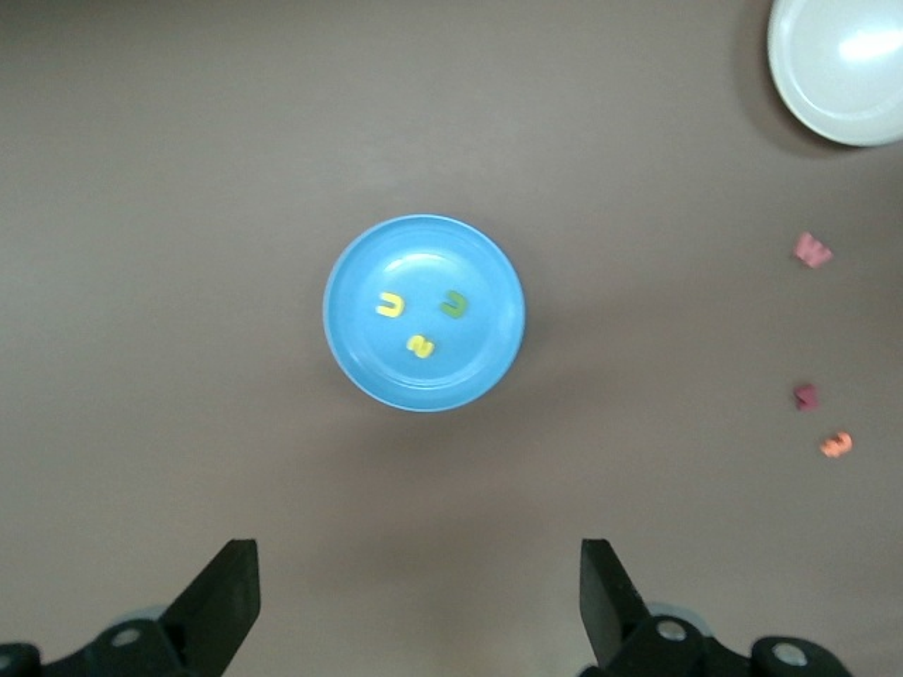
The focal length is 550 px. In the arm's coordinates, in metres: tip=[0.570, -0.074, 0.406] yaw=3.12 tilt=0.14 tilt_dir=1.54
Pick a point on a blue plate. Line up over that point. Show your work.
Blue plate: at (425, 310)
Going straight down, the gripper lands at: (446, 316)
Offset right in the image ≈ -0.022 m
Offset up in the image ≈ 0.006 m
Image right, in the arm's axes = (cos(yaw), sin(yaw)) = (cos(3.12), sin(3.12)) = (-1.000, 0.022)
Image up, in the arm's axes = (-sin(yaw), cos(yaw)) = (-0.022, -1.000)
Move = offset right × image right + offset up × image up = -0.022 × (-1.000, 0.022) + 0.006 × (-0.022, -1.000) = (0.022, -0.006) m
New position = tip + move = (0.570, -0.074) + (0.022, -0.006) = (0.592, -0.080) m
Length of the move = √(0.022² + (-0.006)²) = 0.023 m
Lined up before moving (within 0.02 m)? 0.023 ≥ 0.02, so no
